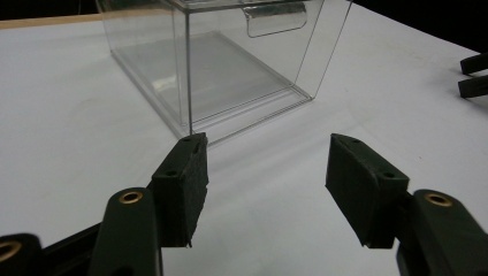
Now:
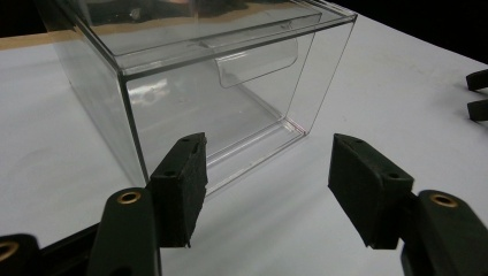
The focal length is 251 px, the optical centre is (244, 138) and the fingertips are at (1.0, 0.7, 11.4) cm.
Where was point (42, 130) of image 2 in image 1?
[90, 85]
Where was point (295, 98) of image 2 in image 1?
[301, 71]
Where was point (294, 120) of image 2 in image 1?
[301, 87]
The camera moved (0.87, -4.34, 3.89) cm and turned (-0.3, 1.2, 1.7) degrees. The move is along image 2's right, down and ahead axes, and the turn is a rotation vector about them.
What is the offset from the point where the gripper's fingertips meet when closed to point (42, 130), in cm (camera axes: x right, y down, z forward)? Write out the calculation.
Same point in image 1: (90, 85)
Lens distortion: small
Without the rotation = (90, 85) rotated by (0.3, -1.2, -1.7) degrees = (81, 88)
Disparity in y = 88 − 130 = -42 px
Pixels from centre = 88 − 138 = -50 px
Depth = (focal length × move down − pixels from centre × move ahead) / disparity = (251 × (-4.34) − (-50) × 3.89) / (-42) = (-1089.34 − (-194.5)) / (-42) = -894.84 / (-42) = 21.3 cm
Right of the camera ≈ -17.4 cm
Down from the camera ≈ -0.7 cm
Offset = (right, down, depth) − fingertips = (-17.4, -0.7, 21.3) − (1.0, 0.7, 11.4) = (-18.4, -1.4, 9.9) cm
Between the fingers? no
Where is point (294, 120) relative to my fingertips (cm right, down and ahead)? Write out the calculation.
Same point in image 1: (301, 87)
Lens distortion: small
Without the rotation = (301, 87) rotated by (0.3, -1.2, -1.7) degrees = (294, 84)
Disparity in y = 84 − 120 = -36 px
Pixels from centre = 84 − 138 = -54 px
Depth = (focal length × move down − pixels from centre × move ahead) / disparity = (251 × (-4.34) − (-54) × 3.89) / (-36) = (-1089.34 − (-210.06)) / (-36) = -879.28 / (-36) = 24.4 cm
Right of the camera = (x − centre x) × depth / focal length = (294 − 244) × 24.4 / 251 = 4.9 cm
Down from the camera = (y − centre y) × depth / focal length = (120 − 138) × 24.4 / 251 = -1.7 cm
Offset = (right, down, depth) − fingertips = (4.9, -1.7, 24.4) − (1.0, 0.7, 11.4) = (3.9, -2.4, 13.0) cm
Between the fingers? no
